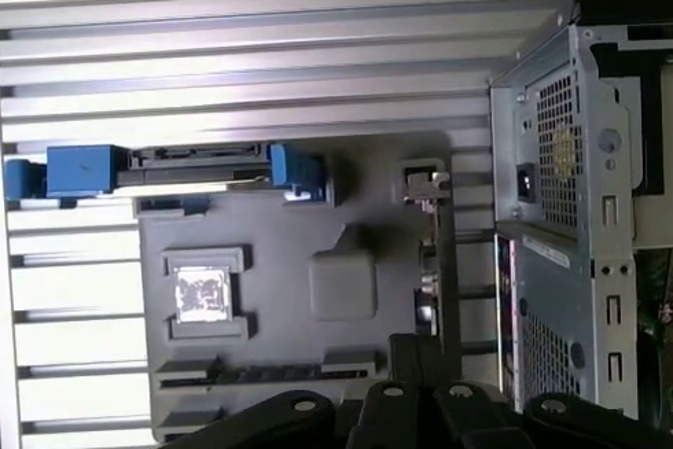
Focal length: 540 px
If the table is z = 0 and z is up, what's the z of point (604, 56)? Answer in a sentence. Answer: Its height is 16.6 centimetres.
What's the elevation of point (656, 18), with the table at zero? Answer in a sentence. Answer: It's 16.5 centimetres up.
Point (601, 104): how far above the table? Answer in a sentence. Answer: Its height is 16.9 centimetres.
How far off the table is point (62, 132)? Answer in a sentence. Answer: Its height is 0.0 centimetres.
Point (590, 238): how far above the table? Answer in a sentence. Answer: It's 16.9 centimetres up.
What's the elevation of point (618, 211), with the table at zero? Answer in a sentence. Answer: It's 16.9 centimetres up.
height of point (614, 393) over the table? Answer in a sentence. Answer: It's 17.0 centimetres up.
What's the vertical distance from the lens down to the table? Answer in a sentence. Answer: The camera is at 37.5 centimetres.
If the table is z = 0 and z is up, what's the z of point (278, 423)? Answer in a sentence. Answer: Its height is 27.6 centimetres.
